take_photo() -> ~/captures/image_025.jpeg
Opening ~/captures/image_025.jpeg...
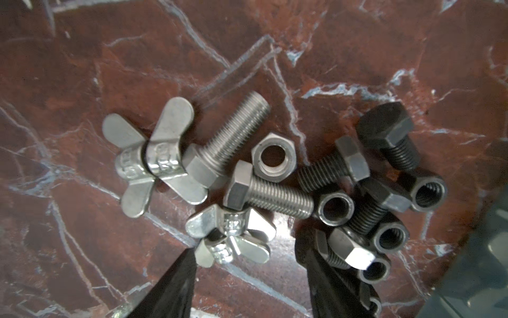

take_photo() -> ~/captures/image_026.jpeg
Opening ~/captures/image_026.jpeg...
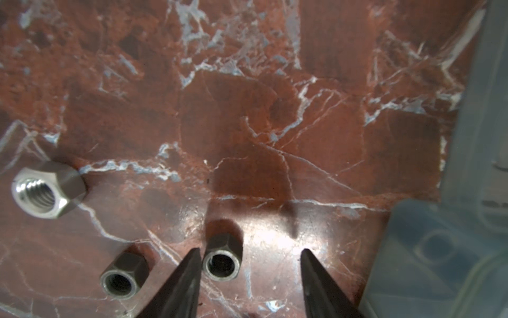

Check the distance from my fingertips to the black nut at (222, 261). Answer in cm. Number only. 1.9
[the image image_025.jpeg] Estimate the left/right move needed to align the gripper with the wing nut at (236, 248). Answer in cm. left by 0.9
